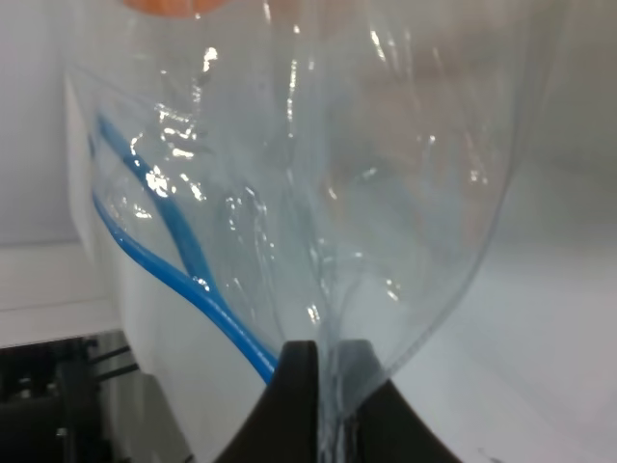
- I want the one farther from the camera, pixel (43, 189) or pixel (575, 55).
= pixel (43, 189)
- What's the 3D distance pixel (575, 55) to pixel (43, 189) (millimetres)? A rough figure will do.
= 842
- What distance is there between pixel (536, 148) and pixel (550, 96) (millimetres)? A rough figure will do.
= 14
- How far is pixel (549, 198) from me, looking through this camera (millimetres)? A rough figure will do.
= 152
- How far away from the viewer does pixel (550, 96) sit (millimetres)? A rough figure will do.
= 155
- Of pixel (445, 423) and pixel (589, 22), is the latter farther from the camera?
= nope
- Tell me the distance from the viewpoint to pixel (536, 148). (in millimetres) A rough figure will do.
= 158
